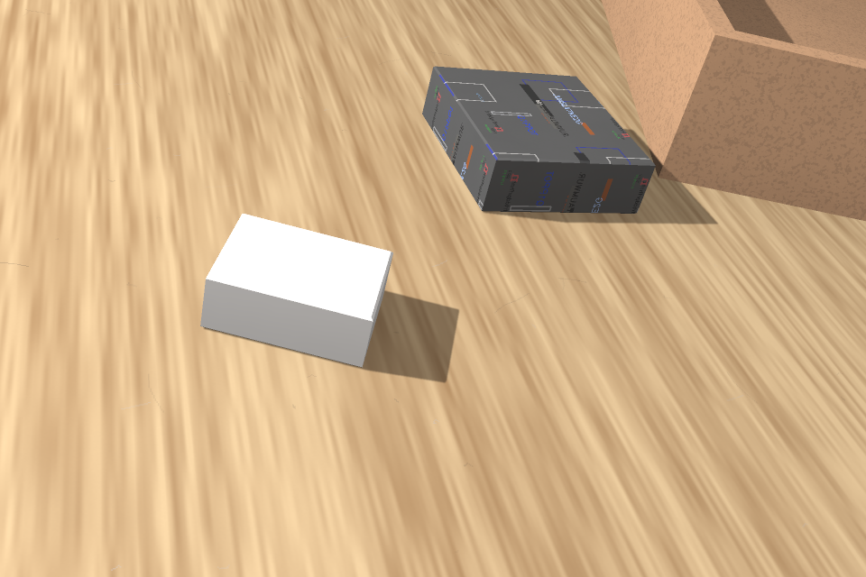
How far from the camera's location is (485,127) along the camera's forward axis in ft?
1.46

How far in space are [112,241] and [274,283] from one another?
7.4 centimetres

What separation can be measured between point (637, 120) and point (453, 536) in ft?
1.07

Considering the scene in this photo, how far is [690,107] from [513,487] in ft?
0.80

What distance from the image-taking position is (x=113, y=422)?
0.972ft

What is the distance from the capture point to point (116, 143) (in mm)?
419

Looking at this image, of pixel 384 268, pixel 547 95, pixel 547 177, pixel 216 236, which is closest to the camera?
pixel 384 268

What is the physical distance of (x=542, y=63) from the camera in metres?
0.59

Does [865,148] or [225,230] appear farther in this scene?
[865,148]

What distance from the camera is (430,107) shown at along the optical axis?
1.610 feet

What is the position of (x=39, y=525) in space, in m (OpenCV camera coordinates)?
(-0.101, 0.061, 0.263)

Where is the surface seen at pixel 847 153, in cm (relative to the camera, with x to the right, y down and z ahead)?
(19.9, -6.5, 49.4)

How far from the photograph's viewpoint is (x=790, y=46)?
47.1cm

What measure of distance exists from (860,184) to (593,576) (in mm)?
300

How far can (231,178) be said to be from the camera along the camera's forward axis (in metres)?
0.42

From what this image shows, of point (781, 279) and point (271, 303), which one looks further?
point (781, 279)

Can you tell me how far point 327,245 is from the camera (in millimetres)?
355

